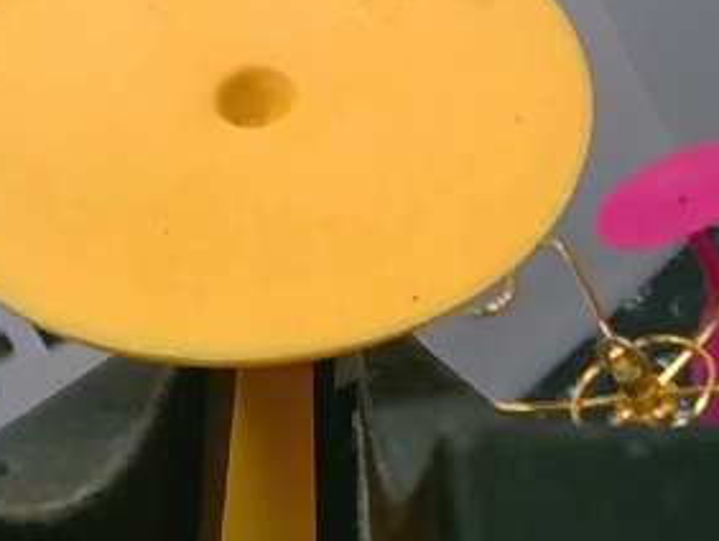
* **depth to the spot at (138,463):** 3.0 inches
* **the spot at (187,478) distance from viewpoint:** 2.7 inches
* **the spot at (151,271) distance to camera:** 3.7 inches
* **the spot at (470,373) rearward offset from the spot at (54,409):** 36.0 inches
